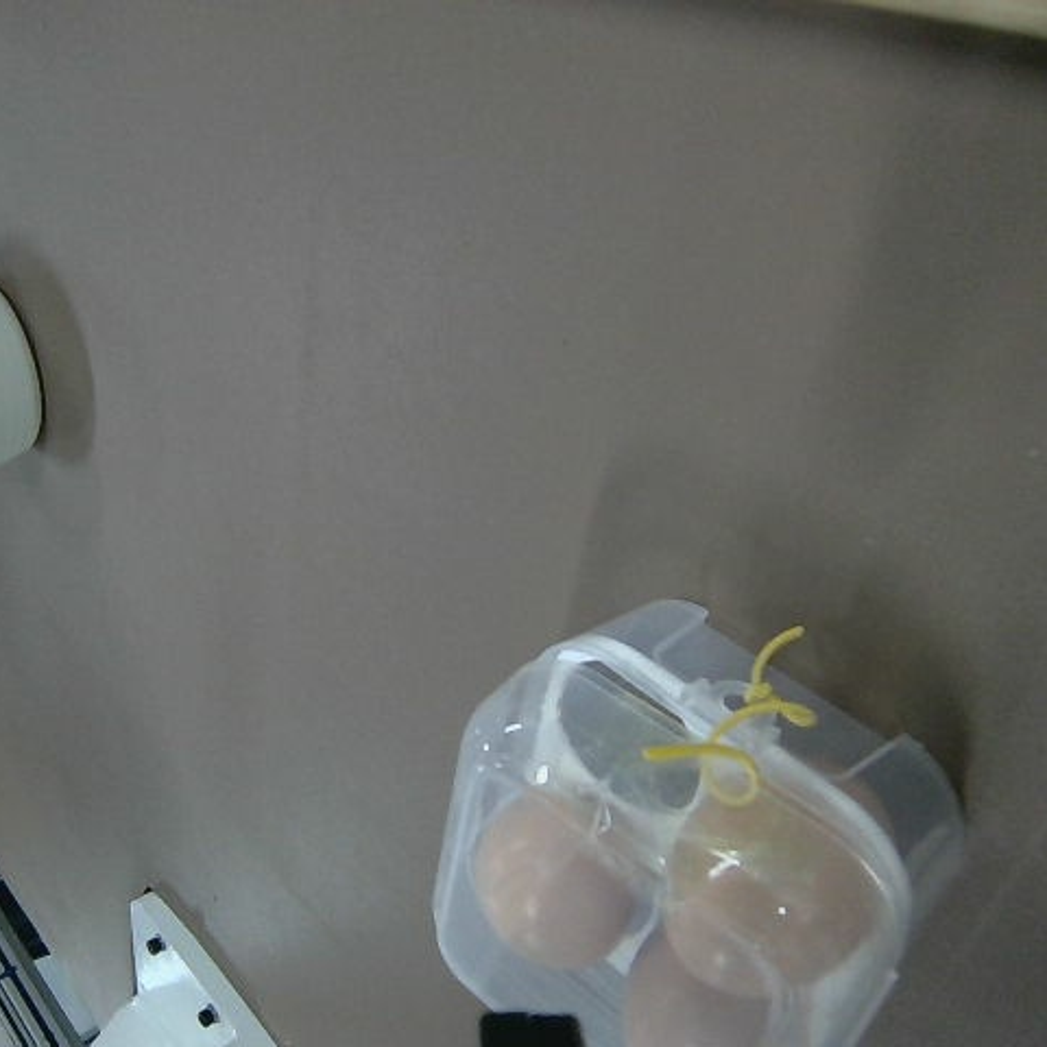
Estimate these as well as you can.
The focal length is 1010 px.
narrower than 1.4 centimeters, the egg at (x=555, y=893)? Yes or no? no
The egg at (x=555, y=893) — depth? 24.4 centimeters
